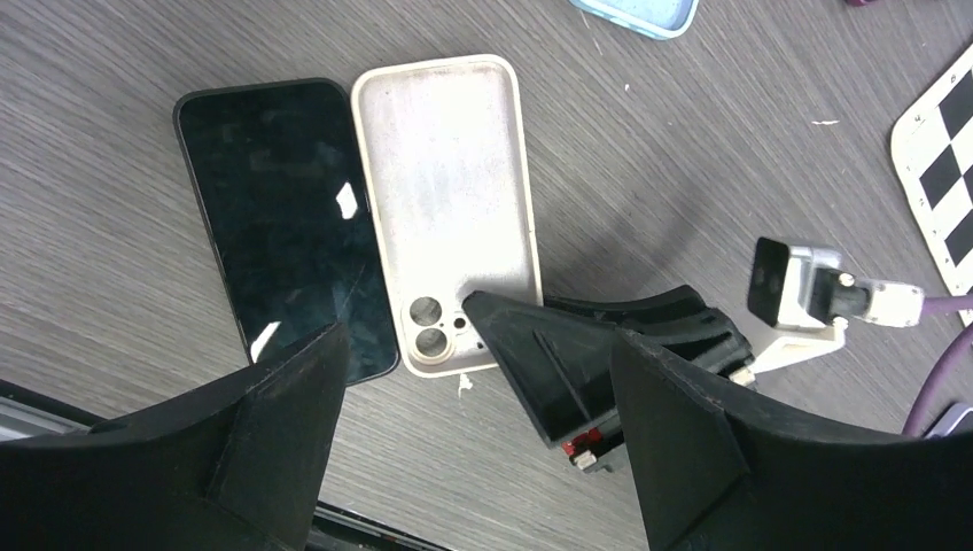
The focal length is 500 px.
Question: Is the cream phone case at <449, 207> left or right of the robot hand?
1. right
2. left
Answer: 2.

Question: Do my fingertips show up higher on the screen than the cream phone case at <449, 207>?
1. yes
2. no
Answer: 2.

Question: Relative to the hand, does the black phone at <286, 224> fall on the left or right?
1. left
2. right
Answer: 1.

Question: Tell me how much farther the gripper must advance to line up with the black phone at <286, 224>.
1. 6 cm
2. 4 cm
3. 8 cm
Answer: 3.

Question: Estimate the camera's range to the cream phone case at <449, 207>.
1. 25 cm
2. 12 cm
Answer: 1.

